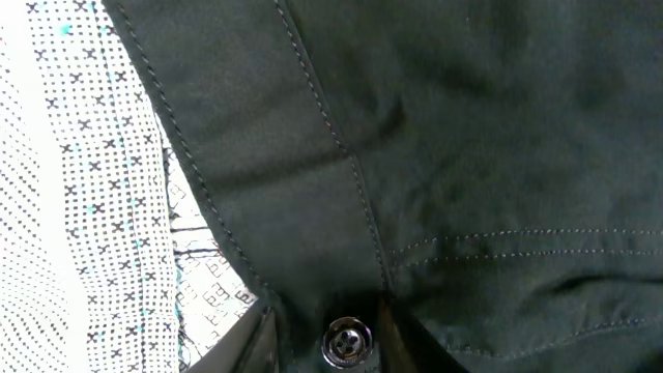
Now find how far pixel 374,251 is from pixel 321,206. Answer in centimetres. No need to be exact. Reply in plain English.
Roughly 2 cm.
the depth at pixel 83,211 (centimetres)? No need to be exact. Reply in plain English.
Its depth is about 8 cm.
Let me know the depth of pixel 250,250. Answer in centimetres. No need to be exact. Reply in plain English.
Around 9 cm.
